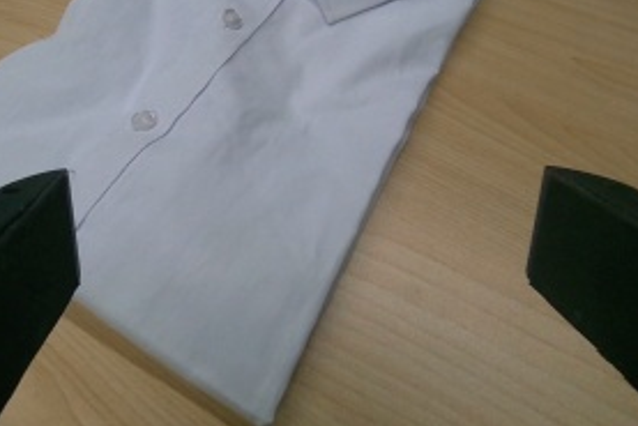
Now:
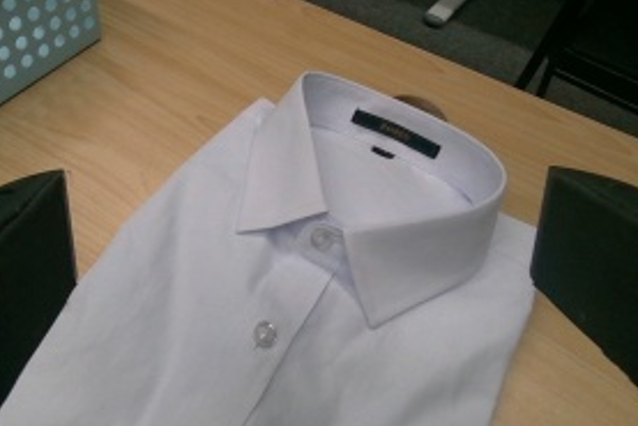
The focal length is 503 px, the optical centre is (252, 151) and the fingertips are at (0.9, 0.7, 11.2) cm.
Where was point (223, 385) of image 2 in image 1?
[198, 53]
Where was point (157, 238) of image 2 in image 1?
out of view
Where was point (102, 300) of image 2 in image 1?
[90, 9]
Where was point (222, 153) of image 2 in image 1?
out of view
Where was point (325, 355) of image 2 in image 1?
[288, 43]
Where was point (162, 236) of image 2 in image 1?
out of view
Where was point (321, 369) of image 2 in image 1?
[285, 52]
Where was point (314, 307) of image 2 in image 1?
[276, 7]
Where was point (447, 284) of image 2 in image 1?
out of view
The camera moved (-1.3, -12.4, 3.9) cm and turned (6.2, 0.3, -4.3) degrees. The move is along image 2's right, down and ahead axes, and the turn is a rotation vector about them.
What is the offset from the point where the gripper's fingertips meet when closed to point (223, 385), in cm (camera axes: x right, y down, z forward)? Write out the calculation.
Match in image 1: (198, 53)
Lens distortion: small
With the camera's turn undone = (198, 53) rotated by (-6.2, -0.3, 4.3) degrees = (202, 105)
Shift in y = 105 - 385 = -280 px
Pixels from centre = 105 - 151 = -46 px
Depth = (focal length * move down - pixels from centre * move ahead) / shift = (503 * (-12.4) - (-46) * 3.9) / (-280) = (-6237.2 - (-179.4)) / (-280) = -6057.8 / (-280) = 21.6 cm
Right of the camera = (x - centre x) * depth / focal length = (223 - 252) * 21.6 / 503 = -1.2 cm
Down from the camera = (y - centre y) * depth / focal length = (385 - 151) * 21.6 / 503 = 10.0 cm
From the fingertips = (right, down, depth) - fingertips = (-1.2, 10.0, 21.6) - (0.9, 0.7, 11.2) = (-2.1, 9.3, 10.4) cm
Would the fingertips close on that exact spot? no
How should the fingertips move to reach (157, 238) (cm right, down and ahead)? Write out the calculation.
Match in image 1: out of view, so can't triangulate
Depth by eye ≈ 26.2 cm
Right of the camera = (x - centre x) * depth / focal length = (157 - 252) * 26.2 / 503 = -4.9 cm
Down from the camera = (y - centre y) * depth / focal length = (238 - 151) * 26.2 / 503 = 4.5 cm
From the fingertips = (right, down, depth) - fingertips = (-4.9, 4.5, 26.2) - (0.9, 0.7, 11.2) = (-5.8, 3.8, 15.0) cm
Would the fingertips close on that exact spot? no
